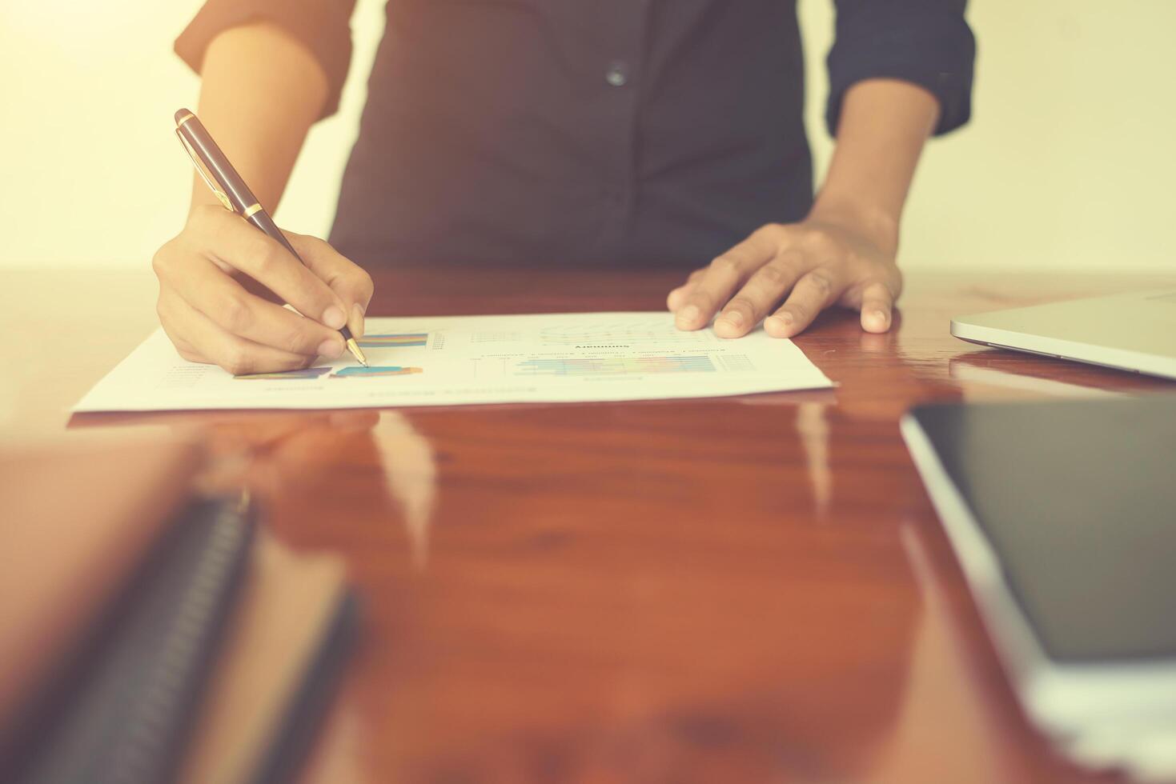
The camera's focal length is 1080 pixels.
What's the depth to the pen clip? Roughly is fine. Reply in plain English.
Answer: From the viewpoint of this photo, the pen clip is 44 centimeters away.
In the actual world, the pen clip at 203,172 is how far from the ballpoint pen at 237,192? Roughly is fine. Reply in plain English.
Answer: The Euclidean distance from the pen clip at 203,172 to the ballpoint pen at 237,192 measures 2 centimeters.
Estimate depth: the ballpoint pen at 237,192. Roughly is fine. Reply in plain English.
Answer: From the lens, the ballpoint pen at 237,192 is about 43 centimeters away.
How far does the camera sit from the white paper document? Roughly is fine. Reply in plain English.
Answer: The distance between the lens and the white paper document is 41 centimeters.
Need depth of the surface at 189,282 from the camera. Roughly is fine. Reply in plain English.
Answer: In camera coordinates, the surface at 189,282 has a depth of 41 centimeters.
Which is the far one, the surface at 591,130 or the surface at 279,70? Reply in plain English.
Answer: When the surface at 591,130 and the surface at 279,70 are compared by camera distance, the farther is the surface at 591,130.
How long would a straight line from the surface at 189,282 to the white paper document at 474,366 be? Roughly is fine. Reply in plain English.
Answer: Taking depth into account, the surface at 189,282 and the white paper document at 474,366 are 11 centimeters apart.
